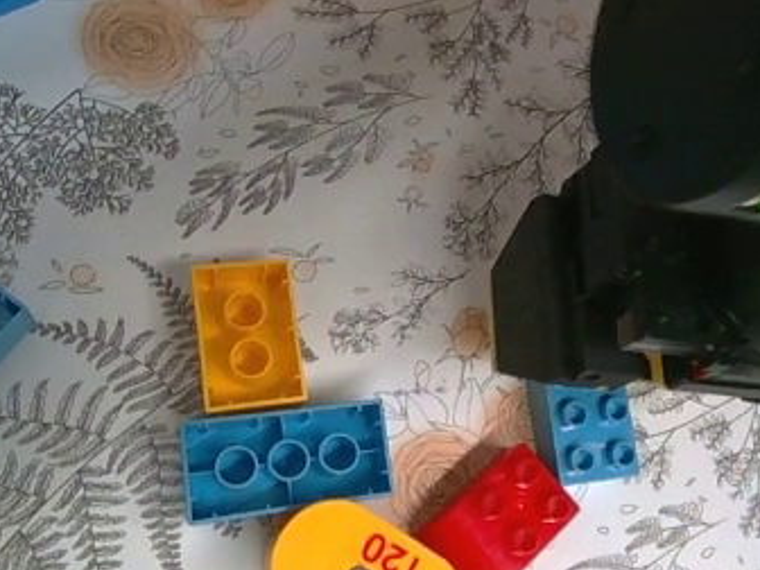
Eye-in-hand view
If the photo were rotated 180 degrees, which side would the orange lego at [247, 329] end up on, left or right?
right

After spinning the image a half circle, would the orange lego at [247, 329] lie left or right of centre?
right

